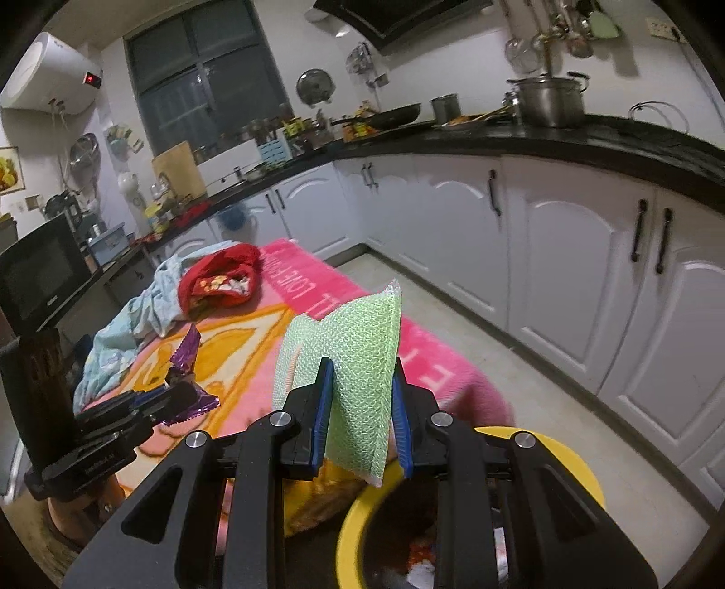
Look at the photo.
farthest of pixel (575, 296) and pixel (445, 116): Pixel (445, 116)
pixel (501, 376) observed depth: 0.852m
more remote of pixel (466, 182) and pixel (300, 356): Pixel (466, 182)
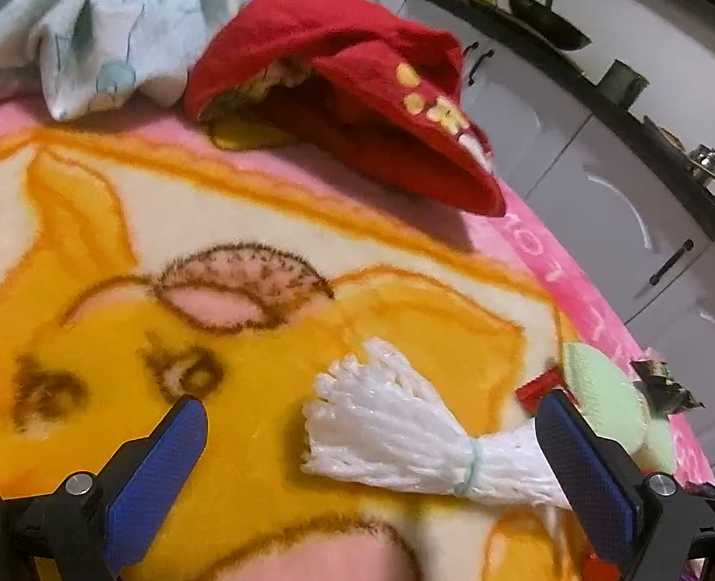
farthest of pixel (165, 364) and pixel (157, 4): Pixel (157, 4)
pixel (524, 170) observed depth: 0.910m
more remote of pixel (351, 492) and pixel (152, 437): Pixel (351, 492)
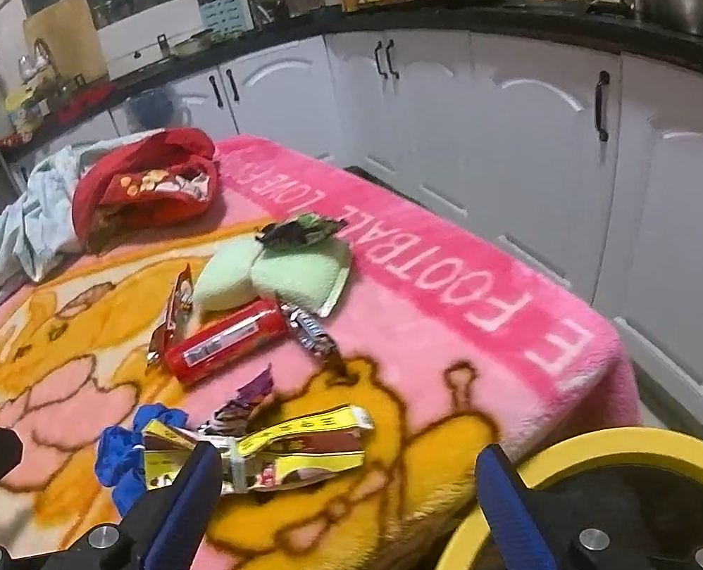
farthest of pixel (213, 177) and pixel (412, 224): Pixel (213, 177)
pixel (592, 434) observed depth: 0.251m
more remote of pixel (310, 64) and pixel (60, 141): Pixel (310, 64)
